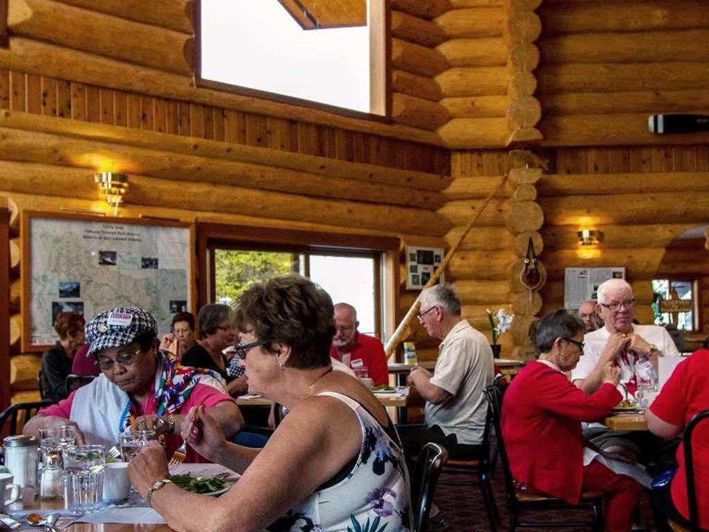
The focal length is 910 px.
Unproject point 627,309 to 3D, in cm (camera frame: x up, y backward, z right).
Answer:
(-27, -553, 166)

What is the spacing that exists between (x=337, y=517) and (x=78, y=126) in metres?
6.15

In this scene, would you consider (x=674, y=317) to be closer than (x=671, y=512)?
No

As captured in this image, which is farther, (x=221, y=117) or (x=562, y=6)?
(x=562, y=6)

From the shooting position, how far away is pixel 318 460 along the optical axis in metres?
2.19

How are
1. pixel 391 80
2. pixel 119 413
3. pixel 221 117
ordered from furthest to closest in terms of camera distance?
pixel 391 80 > pixel 221 117 > pixel 119 413

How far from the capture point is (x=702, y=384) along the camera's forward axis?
3683 millimetres

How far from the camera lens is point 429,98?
10760 mm

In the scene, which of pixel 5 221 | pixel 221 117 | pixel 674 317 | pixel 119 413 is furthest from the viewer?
pixel 674 317

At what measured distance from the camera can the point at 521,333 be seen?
1069 centimetres

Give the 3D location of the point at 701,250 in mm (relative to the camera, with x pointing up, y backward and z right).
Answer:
(277, -16455, 6288)

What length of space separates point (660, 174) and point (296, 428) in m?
10.0

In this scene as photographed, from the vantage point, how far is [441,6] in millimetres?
10847

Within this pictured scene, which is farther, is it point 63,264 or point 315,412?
point 63,264

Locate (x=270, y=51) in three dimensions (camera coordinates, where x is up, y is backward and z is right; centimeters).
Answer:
(222, -940, -87)

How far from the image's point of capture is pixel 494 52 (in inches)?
430

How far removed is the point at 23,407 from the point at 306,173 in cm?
542

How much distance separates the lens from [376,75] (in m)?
10.3

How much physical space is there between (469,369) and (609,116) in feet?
21.2

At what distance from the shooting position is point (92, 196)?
7.74 meters

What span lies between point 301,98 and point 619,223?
443 cm

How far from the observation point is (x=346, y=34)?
1039 centimetres

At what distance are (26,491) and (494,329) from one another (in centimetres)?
827
